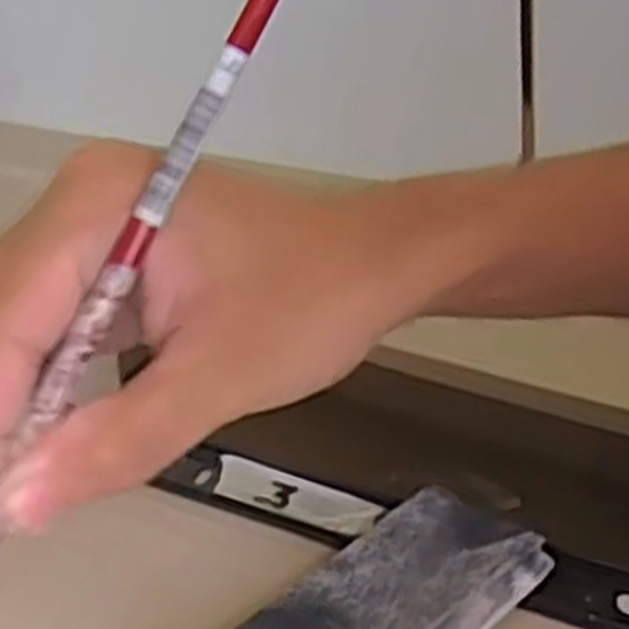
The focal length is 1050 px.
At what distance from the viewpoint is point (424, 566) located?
0.309m

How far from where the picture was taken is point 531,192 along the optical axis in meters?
0.309

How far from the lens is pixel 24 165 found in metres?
1.154

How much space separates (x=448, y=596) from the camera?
0.977 ft

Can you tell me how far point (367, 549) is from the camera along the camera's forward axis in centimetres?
32.0

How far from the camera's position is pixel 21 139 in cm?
124.5

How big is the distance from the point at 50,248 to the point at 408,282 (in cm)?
9.5

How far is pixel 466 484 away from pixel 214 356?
0.851 meters

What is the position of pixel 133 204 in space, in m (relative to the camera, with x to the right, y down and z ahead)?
(-0.042, -0.026, 0.243)

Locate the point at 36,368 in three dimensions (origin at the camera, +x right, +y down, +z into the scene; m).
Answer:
(-0.064, 0.012, 0.241)

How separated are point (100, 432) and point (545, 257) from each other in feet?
0.466

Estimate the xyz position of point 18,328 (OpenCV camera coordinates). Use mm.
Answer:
(-67, 3, 234)

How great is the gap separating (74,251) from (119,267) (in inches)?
0.44

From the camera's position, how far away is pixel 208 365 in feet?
0.820

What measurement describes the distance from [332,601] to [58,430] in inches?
4.12

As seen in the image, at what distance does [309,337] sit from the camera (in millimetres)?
267

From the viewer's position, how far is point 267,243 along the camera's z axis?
10.44 inches
